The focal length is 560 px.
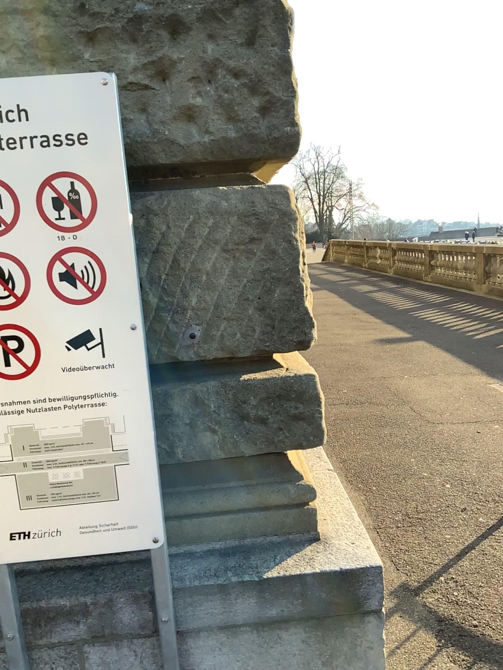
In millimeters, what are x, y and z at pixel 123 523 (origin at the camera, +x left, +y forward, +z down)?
(311, 1361, 479)

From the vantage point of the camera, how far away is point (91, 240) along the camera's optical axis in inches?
48.4

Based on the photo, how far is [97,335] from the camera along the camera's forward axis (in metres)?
1.26

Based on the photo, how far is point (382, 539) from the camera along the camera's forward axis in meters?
2.91

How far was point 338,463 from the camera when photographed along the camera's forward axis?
3771mm

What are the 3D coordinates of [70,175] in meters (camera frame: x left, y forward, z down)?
(0.39, 1.21, -0.33)

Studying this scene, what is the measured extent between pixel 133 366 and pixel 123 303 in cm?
15

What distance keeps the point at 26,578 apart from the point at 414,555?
6.57 ft

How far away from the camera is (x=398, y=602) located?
2.40 m

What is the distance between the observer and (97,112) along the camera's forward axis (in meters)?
1.22

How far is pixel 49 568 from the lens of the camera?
1.36 metres

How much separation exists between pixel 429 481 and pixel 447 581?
1.02 metres

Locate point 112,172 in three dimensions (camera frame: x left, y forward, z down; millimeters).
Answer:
(298, 1203, -335)

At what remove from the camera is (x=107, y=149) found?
47.3 inches

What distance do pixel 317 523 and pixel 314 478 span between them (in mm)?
164

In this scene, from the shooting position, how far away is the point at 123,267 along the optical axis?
1237 millimetres
